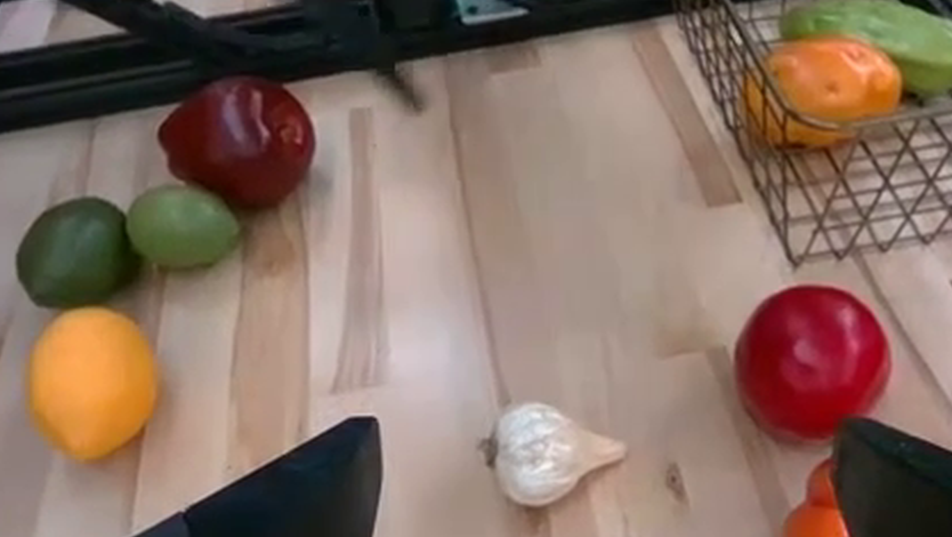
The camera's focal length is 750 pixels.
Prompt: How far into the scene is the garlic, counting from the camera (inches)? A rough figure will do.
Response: 13

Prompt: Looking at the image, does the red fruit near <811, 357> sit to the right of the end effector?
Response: Yes.

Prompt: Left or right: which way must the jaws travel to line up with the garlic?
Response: left

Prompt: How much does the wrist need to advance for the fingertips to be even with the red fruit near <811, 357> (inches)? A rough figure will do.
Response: 8

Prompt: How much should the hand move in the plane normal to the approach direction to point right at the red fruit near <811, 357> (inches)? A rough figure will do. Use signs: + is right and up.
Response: (4, -3)

